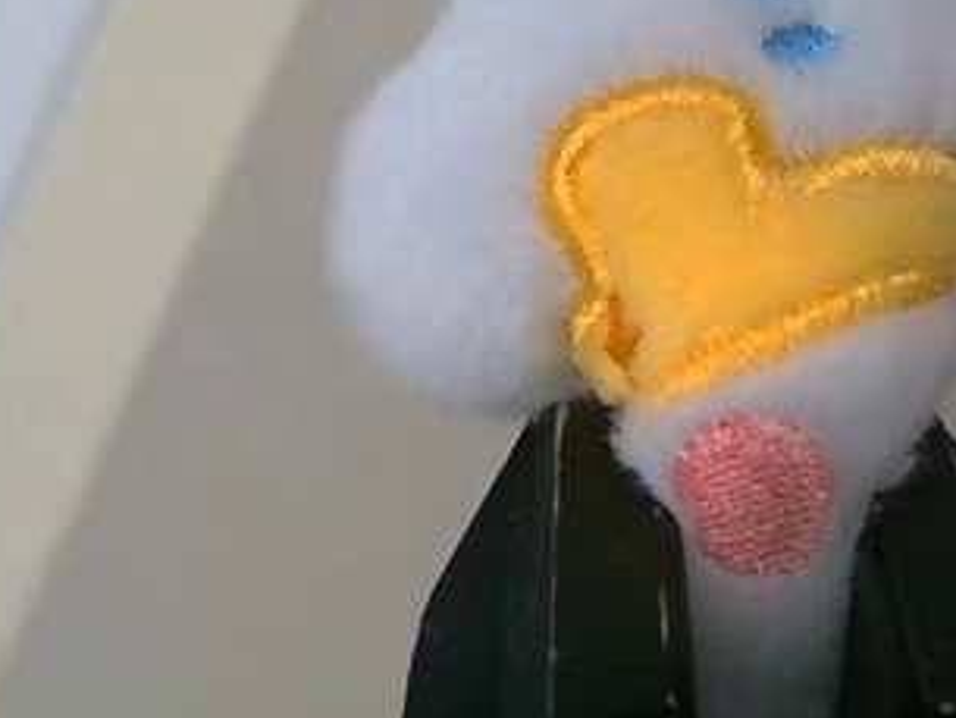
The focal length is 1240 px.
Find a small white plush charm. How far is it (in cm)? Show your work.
Location: (675, 174)
Edges: (334, 228), (931, 419)
Size in pixels = √((931 - 334)² + (419 - 228)²) = 627 px
True size ≈ 4.2 cm
Distance = focal length · true size / size in pixels = 1240 · 4.2 / 627 = 8.3 cm
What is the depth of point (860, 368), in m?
0.070
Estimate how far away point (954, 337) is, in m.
0.075
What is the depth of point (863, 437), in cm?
7.0
